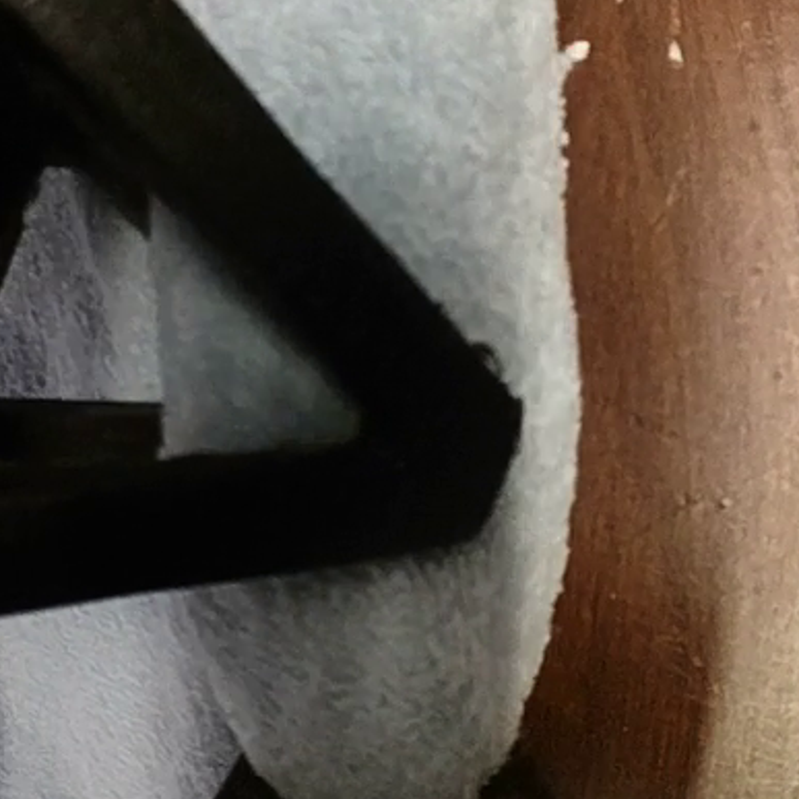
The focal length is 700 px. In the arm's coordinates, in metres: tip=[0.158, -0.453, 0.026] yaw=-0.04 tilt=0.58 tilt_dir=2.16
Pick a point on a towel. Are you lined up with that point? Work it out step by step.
Towel: at (389, 25)
Where the gripper would land: (384, 728)
Offset right in the image ≈ -0.002 m
Offset up in the image ≈ 0.108 m
Image right, in the arm's axes = (cos(yaw), sin(yaw)) = (cos(-0.04), sin(-0.04)) = (0.999, -0.040)
Image up, in the arm's axes = (-sin(yaw), cos(yaw)) = (0.040, 0.999)
Move = offset right × image right + offset up × image up = -0.002 × (0.999, -0.040) + 0.108 × (0.040, 0.999) = (0.002, 0.108) m
Goal = tip + move = (0.158, -0.453) + (0.002, 0.108) = (0.160, -0.345) m
Length of the move = √(0.002² + 0.108²) = 0.108 m
Lined up (within 0.02 m)? 0.108 ≥ 0.02, so no
